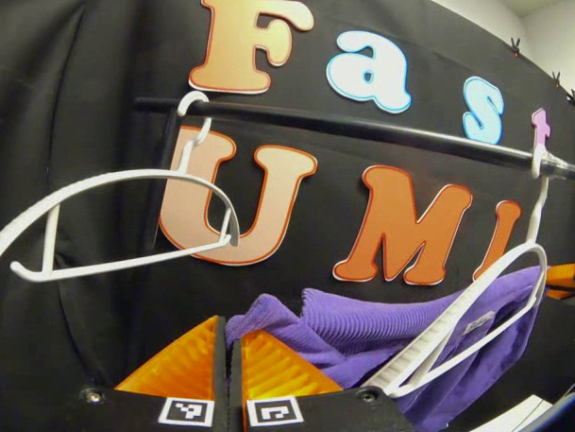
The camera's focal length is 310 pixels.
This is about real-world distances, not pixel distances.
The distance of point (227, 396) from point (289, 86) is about 646 millimetres.
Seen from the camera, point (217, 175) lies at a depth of 592 millimetres.
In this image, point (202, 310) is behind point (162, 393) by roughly 590 millimetres.
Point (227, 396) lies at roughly 78 millimetres from the camera.
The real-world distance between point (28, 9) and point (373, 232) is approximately 929 millimetres.
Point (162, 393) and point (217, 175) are 553 millimetres apart.
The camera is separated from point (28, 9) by 280 millimetres.
